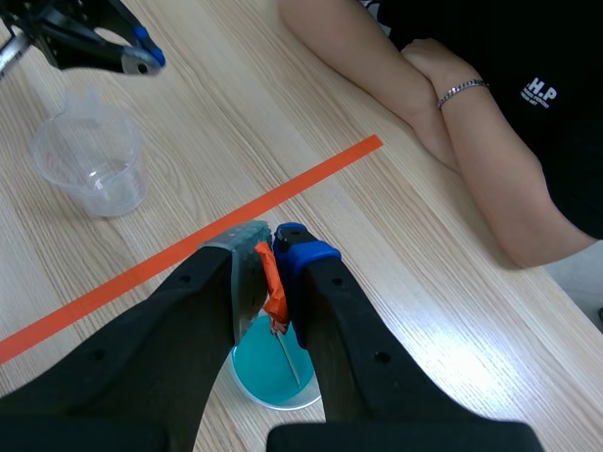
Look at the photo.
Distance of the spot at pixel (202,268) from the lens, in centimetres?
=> 9.3 centimetres
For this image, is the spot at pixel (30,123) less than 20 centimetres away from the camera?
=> No
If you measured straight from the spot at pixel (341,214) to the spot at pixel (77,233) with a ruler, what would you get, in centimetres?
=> 29.3 centimetres
